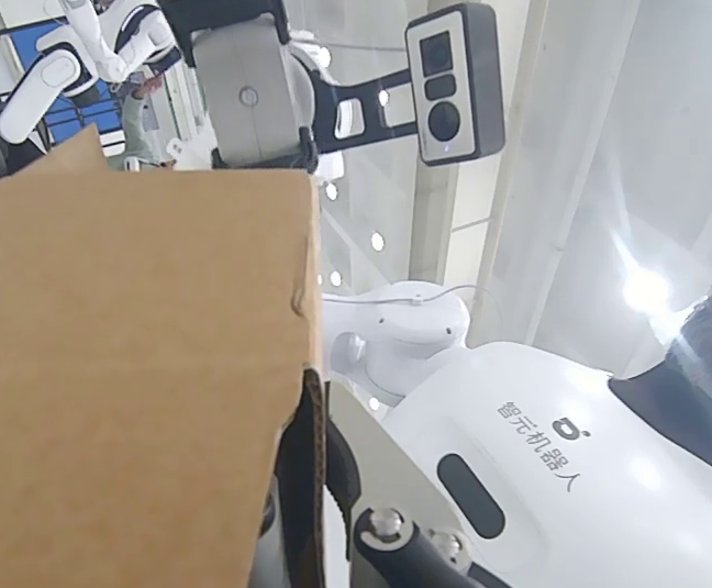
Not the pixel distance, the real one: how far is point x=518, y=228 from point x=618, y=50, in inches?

67.1 in

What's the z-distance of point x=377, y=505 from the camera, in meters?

0.089 m

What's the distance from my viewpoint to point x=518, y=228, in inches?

218.8 in

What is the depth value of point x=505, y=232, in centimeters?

572.9 cm

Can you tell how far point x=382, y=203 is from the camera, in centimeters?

631.1 cm

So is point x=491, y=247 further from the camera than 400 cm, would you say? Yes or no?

yes

